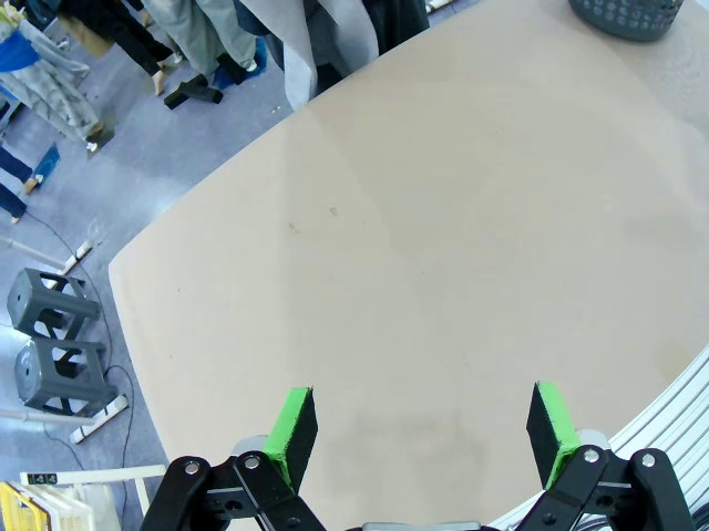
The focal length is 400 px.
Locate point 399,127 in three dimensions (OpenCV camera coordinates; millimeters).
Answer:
(60, -189, 505)

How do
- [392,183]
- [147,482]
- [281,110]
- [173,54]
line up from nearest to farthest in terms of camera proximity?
1. [392,183]
2. [147,482]
3. [281,110]
4. [173,54]

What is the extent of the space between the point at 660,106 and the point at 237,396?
68.4 centimetres

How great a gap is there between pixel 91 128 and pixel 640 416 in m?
2.938

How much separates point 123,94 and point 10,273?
5.332ft

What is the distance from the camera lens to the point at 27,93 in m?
1.645

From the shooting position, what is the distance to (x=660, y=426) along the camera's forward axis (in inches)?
12.33

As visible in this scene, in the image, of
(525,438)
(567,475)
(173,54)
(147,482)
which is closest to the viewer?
(567,475)

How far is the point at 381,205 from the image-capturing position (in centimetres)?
48.1

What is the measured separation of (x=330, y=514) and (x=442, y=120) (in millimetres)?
501

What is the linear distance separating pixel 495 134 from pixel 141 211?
6.288 feet

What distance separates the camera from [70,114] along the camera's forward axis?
1.935m

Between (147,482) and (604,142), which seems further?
(147,482)

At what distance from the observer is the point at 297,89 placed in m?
0.559

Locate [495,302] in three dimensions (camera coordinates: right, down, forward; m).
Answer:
(0.151, 0.034, 0.409)

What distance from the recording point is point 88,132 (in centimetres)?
213.2

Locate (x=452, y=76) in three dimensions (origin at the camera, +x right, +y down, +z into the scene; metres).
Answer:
(0.137, -0.270, 0.504)

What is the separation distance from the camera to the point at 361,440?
410 millimetres

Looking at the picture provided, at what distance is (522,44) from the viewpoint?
488 millimetres

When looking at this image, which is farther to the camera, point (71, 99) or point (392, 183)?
point (71, 99)

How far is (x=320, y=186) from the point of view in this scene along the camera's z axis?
515 millimetres

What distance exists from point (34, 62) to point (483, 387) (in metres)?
2.644

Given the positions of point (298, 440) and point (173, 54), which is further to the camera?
point (173, 54)
